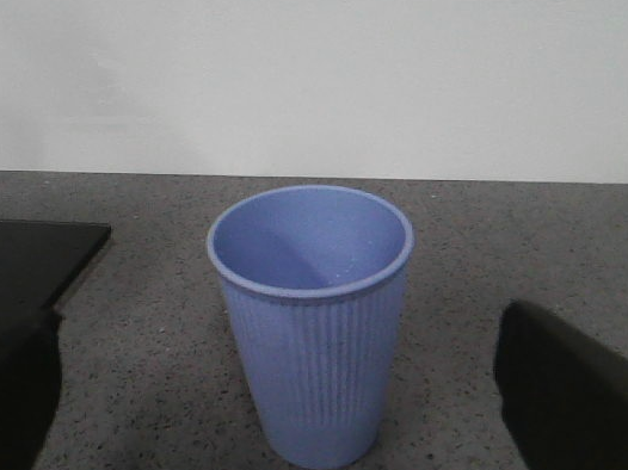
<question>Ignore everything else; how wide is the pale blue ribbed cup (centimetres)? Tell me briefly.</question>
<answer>6.8 cm or so.</answer>
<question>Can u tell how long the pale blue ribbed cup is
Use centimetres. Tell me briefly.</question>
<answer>11.8 cm.</answer>
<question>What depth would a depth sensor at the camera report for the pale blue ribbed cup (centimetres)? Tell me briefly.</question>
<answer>The pale blue ribbed cup sits about 27.4 cm away.</answer>
